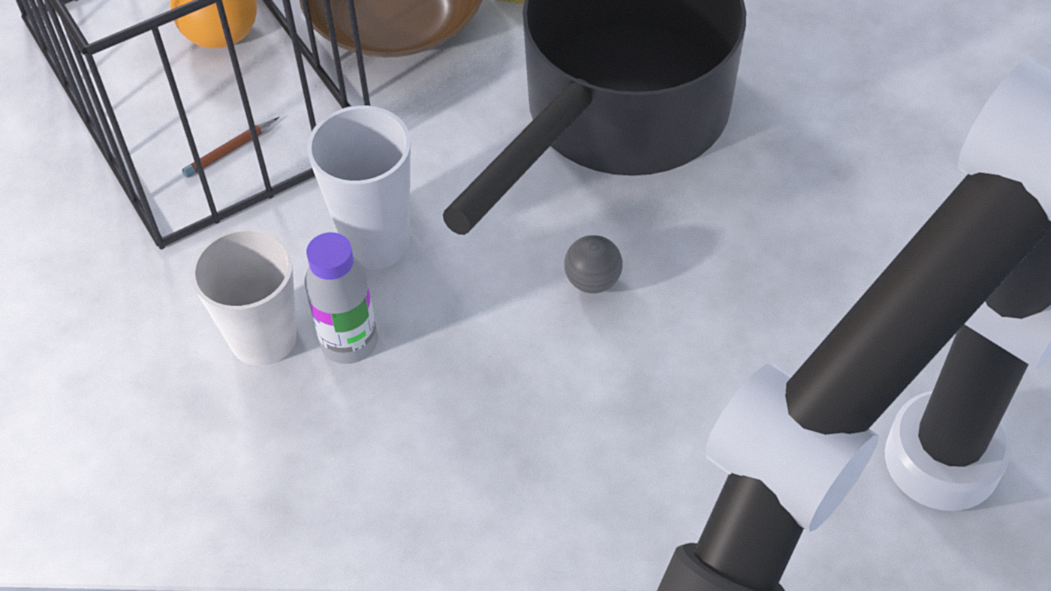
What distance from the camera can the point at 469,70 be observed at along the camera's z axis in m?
1.195

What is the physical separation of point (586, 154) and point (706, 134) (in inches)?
3.70

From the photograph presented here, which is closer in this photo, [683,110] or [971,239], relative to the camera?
[971,239]

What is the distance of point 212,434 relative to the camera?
1.002 metres

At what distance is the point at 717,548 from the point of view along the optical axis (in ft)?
2.345

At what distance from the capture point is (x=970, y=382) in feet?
2.817

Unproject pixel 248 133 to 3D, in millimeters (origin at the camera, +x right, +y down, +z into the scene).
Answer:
(-221, -130, 1150)

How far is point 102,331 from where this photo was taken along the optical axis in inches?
41.48

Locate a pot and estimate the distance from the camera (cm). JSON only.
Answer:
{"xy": [623, 63], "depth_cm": 119.0}

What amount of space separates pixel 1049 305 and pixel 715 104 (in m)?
0.377

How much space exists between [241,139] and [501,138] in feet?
0.680

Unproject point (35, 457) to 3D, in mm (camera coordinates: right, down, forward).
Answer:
(-338, 112, 995)

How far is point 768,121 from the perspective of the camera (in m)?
1.156

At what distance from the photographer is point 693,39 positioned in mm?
1199

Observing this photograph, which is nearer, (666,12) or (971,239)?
(971,239)

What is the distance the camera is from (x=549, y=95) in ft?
3.589

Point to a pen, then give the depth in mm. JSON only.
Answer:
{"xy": [226, 148], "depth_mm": 1142}

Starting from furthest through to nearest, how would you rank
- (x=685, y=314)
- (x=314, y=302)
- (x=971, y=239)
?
1. (x=685, y=314)
2. (x=314, y=302)
3. (x=971, y=239)

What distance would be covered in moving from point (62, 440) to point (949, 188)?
68.3 cm
